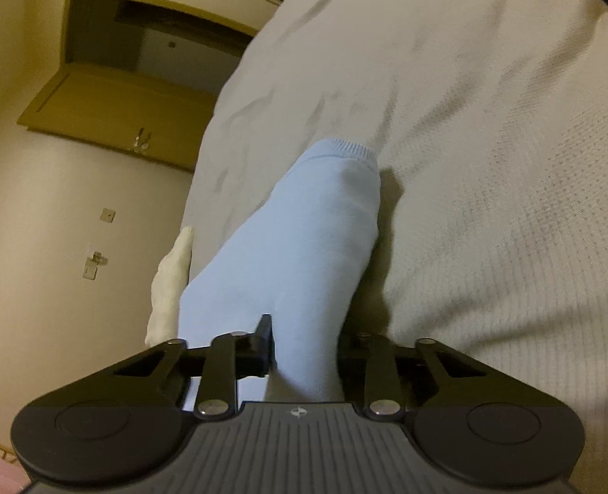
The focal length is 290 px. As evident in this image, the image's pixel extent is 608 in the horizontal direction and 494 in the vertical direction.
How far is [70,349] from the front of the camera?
1116 mm

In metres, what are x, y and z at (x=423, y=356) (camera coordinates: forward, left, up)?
(0.079, -0.037, -0.034)

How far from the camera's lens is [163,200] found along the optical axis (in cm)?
167.9

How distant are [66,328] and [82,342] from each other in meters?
0.13

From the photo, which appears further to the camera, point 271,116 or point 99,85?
point 99,85

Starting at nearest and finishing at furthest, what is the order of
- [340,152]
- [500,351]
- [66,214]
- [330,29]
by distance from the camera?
[500,351] → [340,152] → [330,29] → [66,214]

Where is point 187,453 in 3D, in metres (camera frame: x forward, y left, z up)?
(0.040, 0.022, -0.038)

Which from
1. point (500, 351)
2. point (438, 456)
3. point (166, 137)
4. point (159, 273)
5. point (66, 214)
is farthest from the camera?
point (166, 137)

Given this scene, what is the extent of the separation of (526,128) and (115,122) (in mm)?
2149

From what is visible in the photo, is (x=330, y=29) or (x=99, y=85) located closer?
(x=330, y=29)

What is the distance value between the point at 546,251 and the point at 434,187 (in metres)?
0.07

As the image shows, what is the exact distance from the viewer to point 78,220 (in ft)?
4.37

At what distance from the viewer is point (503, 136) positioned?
9.8 centimetres

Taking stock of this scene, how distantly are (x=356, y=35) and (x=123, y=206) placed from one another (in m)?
1.74

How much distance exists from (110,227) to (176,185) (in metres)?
0.52

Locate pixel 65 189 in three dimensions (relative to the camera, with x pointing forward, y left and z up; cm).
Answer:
(131.2, 150.2, 38.6)

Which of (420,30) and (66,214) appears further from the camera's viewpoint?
(66,214)

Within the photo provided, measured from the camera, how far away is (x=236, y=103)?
628 mm

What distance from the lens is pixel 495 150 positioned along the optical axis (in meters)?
0.10

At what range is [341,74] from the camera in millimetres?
242

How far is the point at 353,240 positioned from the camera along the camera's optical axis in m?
0.12

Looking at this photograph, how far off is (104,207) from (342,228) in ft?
6.00

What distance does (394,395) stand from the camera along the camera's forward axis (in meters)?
0.06
